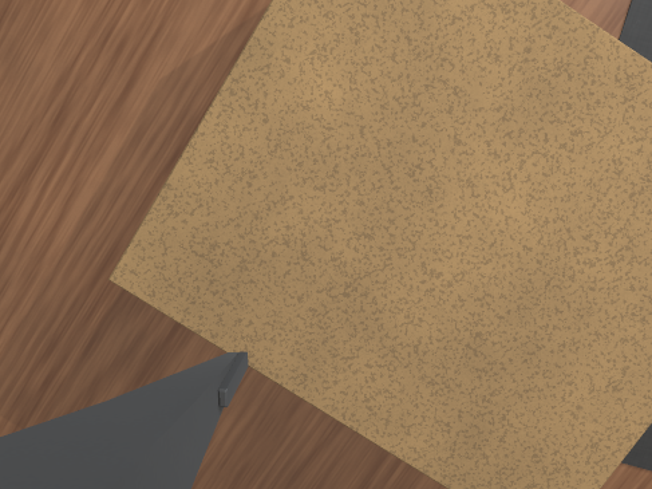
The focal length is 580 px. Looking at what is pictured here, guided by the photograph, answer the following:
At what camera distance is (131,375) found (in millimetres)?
373

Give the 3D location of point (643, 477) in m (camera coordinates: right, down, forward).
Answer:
(0.198, 0.145, 0.358)

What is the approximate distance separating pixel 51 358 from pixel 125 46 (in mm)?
197

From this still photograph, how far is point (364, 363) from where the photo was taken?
25.8 centimetres

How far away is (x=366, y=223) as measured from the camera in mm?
246

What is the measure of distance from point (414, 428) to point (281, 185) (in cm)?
12.3

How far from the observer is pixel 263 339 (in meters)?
0.259

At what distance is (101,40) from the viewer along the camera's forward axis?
0.338m

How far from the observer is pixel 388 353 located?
256 mm

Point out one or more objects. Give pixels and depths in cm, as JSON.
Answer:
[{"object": "box", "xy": [458, 213], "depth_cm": 24.2}]

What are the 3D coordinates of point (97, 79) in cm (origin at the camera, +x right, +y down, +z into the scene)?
(-13.2, -9.6, 34.2)

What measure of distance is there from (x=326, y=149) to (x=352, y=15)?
0.055 m

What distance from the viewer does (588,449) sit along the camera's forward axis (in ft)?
0.841

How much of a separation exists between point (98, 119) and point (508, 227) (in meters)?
0.243

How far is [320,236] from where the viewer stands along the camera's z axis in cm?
24.9
